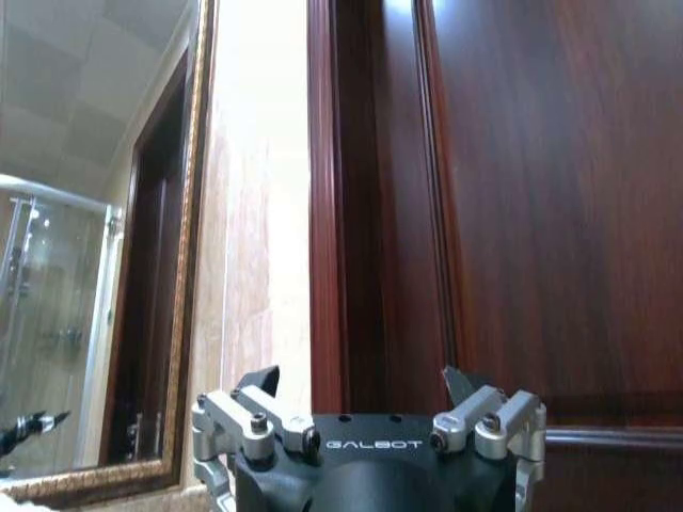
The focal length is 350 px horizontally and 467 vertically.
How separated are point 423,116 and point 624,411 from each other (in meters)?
0.459

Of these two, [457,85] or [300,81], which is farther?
[300,81]

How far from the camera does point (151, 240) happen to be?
1758 mm

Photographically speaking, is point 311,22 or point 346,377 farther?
point 311,22

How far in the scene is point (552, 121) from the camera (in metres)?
0.487

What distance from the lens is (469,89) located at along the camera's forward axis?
59.4cm

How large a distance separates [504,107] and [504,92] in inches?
0.76

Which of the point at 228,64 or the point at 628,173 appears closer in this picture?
the point at 628,173

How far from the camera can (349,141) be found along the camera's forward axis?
0.686 metres

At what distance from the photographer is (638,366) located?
37.9 cm

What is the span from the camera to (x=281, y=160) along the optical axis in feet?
2.708

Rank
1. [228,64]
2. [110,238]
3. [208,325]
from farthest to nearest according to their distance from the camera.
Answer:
[110,238] > [228,64] > [208,325]

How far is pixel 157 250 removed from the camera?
1.694 metres

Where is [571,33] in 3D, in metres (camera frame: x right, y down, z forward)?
(0.318, -0.239, 0.484)

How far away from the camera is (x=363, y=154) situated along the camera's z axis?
704mm

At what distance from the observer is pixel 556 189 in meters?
0.469

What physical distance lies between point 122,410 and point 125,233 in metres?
0.641

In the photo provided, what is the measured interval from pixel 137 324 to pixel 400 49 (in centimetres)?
155.5

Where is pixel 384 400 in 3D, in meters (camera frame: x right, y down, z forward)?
(0.069, 0.183, 0.605)

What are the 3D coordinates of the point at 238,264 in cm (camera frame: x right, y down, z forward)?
(-27.8, 0.7, 90.4)

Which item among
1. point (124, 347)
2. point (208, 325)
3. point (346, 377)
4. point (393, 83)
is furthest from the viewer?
point (124, 347)

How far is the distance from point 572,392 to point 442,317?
7.65 inches

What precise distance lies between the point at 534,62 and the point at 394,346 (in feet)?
1.330
